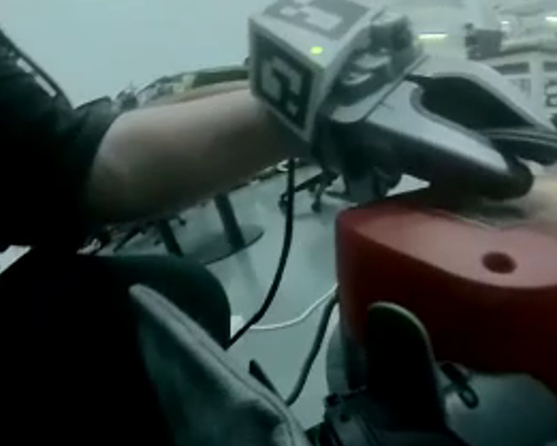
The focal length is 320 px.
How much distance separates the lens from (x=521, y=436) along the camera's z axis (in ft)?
0.259

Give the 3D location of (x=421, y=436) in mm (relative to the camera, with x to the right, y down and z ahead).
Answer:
(50, 72, 87)

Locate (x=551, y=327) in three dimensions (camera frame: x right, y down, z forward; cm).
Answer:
(9.4, 2.9, 8.3)

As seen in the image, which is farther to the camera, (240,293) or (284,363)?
(240,293)

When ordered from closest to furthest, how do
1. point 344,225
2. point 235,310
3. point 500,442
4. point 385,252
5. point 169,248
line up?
point 500,442
point 385,252
point 344,225
point 235,310
point 169,248

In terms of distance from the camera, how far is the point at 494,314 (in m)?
0.093

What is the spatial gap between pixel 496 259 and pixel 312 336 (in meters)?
0.727

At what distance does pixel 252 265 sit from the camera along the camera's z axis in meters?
1.415

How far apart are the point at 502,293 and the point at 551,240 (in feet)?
0.169

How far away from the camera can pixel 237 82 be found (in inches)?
58.07

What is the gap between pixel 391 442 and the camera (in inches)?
3.48

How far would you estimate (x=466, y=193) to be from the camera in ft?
0.591

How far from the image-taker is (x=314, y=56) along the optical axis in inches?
7.52

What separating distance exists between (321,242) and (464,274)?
1331 millimetres

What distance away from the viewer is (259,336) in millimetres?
859

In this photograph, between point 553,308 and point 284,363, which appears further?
point 284,363

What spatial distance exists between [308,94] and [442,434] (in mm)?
199

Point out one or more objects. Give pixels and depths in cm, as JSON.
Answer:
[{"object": "black inlet", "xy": [402, 419], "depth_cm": 9.6}, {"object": "vacuum", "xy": [502, 299], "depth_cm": 9.1}]
